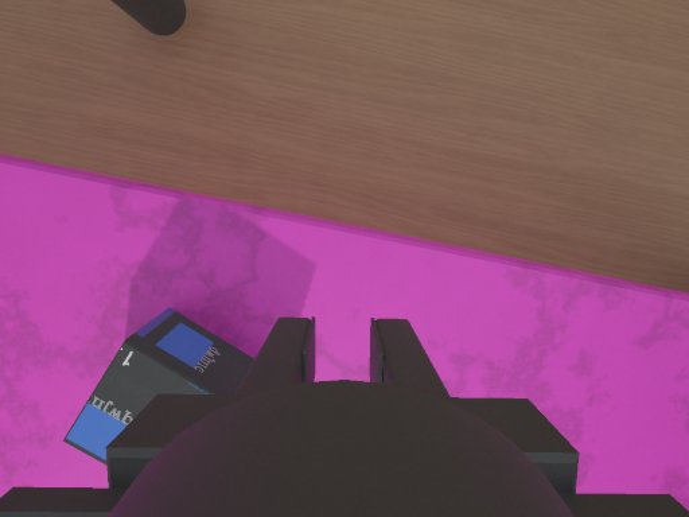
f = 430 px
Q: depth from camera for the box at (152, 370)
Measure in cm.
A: Its depth is about 17.6 centimeters.
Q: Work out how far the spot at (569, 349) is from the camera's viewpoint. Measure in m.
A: Estimated at 0.230 meters.
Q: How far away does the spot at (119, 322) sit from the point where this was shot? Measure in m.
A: I'd say 0.223 meters.
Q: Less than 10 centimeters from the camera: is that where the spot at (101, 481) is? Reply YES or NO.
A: NO
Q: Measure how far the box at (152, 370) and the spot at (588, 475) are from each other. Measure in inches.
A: About 9.4 inches apart.
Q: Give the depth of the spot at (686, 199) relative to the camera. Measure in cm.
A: 86.2 centimeters, roughly.
